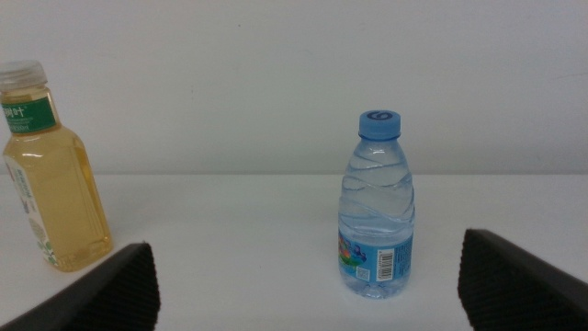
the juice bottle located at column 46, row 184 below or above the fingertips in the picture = Above.
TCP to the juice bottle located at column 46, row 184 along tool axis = 10.2 inches.
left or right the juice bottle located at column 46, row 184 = Left.
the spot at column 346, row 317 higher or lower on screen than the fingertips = Lower.
